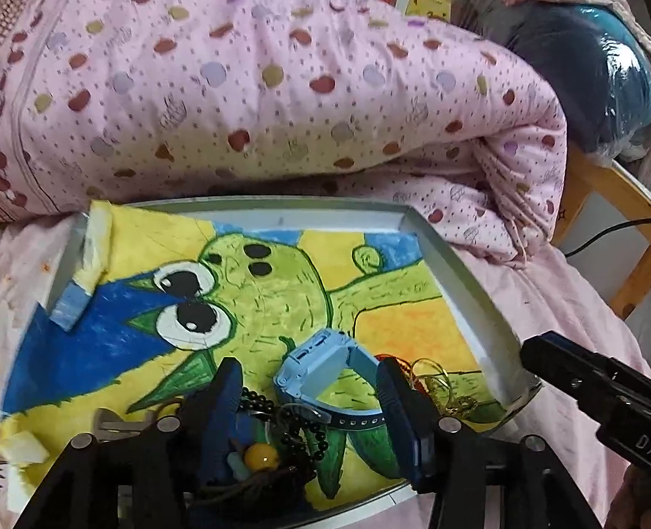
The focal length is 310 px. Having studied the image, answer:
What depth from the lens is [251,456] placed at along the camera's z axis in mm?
131

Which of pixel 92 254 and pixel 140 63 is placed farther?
pixel 92 254

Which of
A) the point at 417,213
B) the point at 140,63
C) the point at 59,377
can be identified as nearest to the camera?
the point at 59,377

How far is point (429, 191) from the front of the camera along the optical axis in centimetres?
35.5

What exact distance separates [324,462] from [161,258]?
202mm

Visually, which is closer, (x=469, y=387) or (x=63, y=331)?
(x=63, y=331)

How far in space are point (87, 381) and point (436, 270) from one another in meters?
0.33

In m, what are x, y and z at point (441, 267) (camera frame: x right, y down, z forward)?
(0.123, 0.002, 0.311)

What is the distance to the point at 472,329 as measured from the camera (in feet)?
0.89

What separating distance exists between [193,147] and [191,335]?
0.14 metres

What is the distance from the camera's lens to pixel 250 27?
0.609 ft

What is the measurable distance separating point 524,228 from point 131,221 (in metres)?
0.44

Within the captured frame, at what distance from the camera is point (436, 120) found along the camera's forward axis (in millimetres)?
241

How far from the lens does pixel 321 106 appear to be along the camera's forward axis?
0.694 feet

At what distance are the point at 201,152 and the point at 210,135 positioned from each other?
0.065 feet

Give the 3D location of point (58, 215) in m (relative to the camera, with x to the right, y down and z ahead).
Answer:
(-0.277, -0.059, 0.230)

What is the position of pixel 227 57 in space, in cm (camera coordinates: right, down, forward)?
(-6.9, -15.5, 18.3)

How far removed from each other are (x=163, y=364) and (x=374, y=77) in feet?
0.85

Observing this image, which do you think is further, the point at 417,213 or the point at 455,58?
the point at 417,213

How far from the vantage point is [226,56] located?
18.2 centimetres

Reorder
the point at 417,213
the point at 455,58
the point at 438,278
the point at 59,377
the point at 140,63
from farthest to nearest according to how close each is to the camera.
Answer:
the point at 417,213 → the point at 438,278 → the point at 455,58 → the point at 140,63 → the point at 59,377

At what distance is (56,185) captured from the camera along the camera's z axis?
0.622 feet

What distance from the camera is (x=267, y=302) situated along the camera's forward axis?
0.23 m
